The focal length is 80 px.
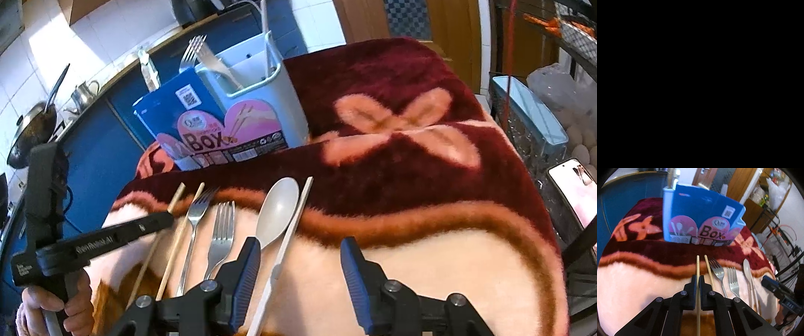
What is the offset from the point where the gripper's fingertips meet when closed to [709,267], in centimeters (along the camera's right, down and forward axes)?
(2.0, -1.5, 1.6)

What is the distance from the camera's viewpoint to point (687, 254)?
6.05 inches

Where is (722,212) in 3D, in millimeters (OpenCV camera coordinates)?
(39, -75, 116)

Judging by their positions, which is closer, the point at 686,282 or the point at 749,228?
the point at 686,282

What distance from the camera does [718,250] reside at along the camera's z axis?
18.6 cm

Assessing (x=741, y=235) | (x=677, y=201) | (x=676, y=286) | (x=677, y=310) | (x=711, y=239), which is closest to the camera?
(x=677, y=310)

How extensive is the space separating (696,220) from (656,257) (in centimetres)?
9.5

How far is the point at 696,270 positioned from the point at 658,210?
24.3 centimetres

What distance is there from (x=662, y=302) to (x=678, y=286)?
5.4 cm

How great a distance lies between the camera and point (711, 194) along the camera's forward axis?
0.089 meters

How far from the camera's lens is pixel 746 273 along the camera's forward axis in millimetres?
164

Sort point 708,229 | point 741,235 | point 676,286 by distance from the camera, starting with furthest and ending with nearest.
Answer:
point 741,235 → point 708,229 → point 676,286

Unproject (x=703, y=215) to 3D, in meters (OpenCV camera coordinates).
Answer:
(0.007, -0.067, 0.117)

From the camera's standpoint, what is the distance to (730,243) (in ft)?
0.702

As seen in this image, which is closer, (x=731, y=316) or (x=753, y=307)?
(x=731, y=316)

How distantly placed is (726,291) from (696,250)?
103mm

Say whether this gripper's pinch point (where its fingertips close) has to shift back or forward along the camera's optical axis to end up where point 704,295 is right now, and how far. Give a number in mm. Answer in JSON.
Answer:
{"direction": "back", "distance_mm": 55}

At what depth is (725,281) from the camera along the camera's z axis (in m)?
0.144

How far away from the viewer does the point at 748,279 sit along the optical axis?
156 mm

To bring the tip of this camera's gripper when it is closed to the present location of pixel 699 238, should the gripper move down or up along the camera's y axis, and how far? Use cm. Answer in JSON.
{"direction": "up", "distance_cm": 7.2}

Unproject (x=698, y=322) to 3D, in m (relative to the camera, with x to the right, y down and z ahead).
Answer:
(0.000, 0.097, 0.088)

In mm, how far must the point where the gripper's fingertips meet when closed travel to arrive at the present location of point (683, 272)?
26

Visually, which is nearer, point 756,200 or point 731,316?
point 731,316

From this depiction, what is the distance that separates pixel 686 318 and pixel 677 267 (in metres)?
0.086

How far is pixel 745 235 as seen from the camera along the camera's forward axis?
0.298m

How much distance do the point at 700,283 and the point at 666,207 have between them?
12.6 cm

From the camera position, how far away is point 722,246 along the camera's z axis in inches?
7.87
